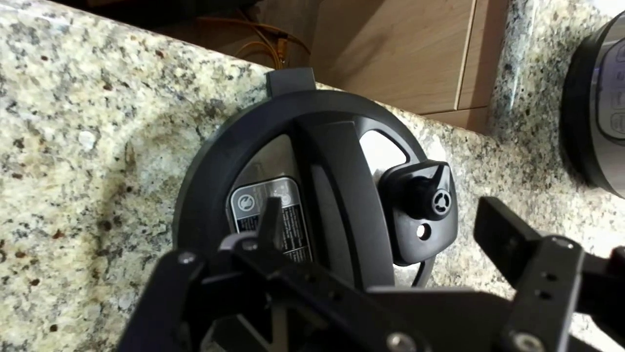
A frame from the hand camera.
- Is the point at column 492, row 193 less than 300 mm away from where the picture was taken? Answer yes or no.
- No
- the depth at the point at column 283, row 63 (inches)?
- 44.9 in
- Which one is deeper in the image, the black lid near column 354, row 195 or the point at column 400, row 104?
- The point at column 400, row 104
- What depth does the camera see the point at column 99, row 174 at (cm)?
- 24.2 cm
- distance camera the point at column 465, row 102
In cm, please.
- 49.7 cm
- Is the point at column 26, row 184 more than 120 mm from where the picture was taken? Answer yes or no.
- Yes
